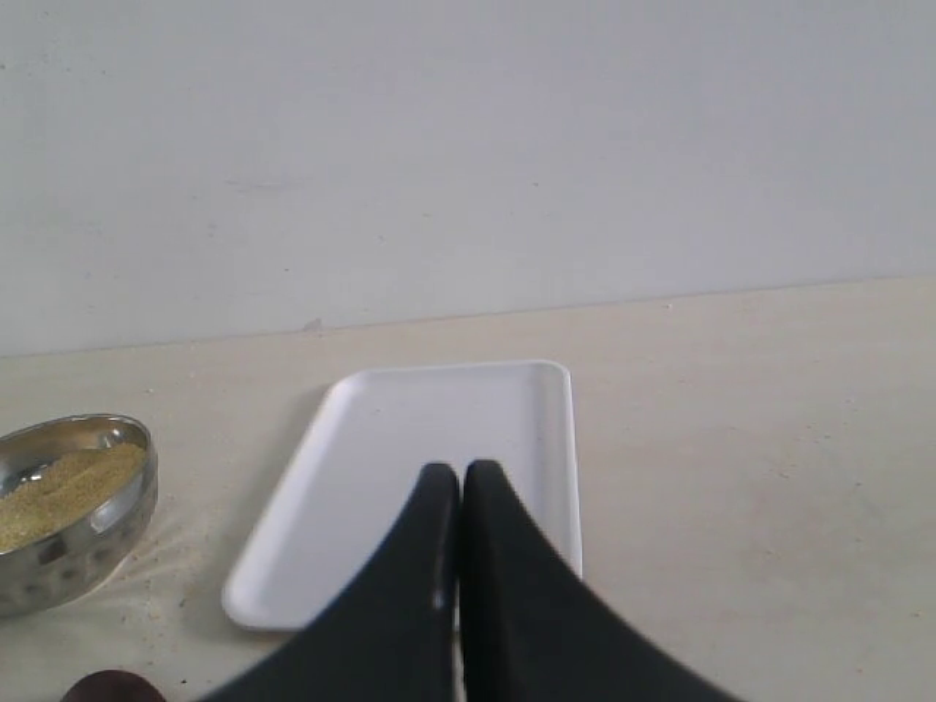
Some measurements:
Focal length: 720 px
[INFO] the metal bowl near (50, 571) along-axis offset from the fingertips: 20.7 cm
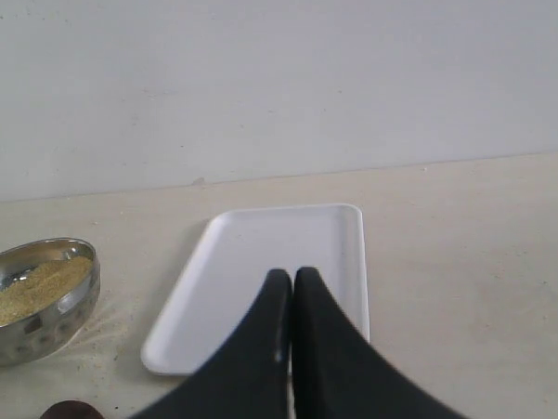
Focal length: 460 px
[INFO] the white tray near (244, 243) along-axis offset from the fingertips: 38.5 cm
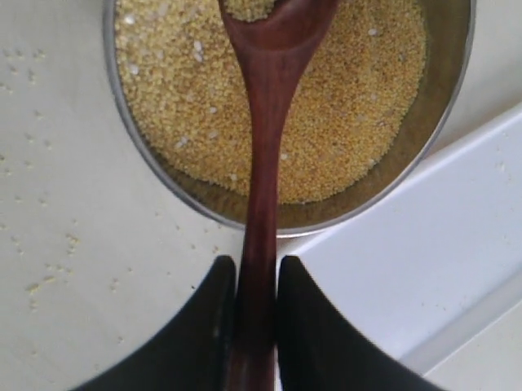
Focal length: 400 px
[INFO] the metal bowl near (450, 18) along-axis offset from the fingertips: 7.0 cm
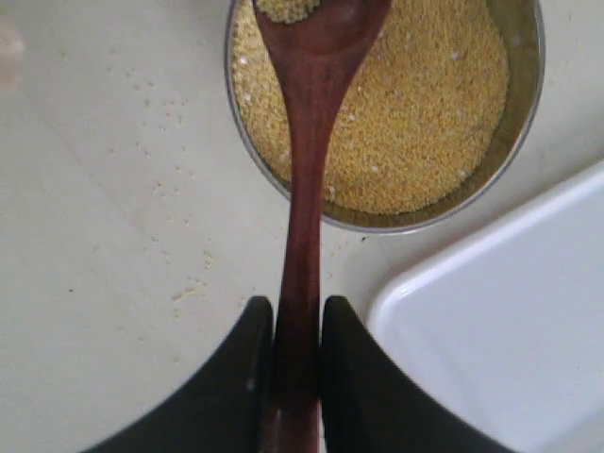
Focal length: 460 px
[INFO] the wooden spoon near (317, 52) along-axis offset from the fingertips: 2.1 cm
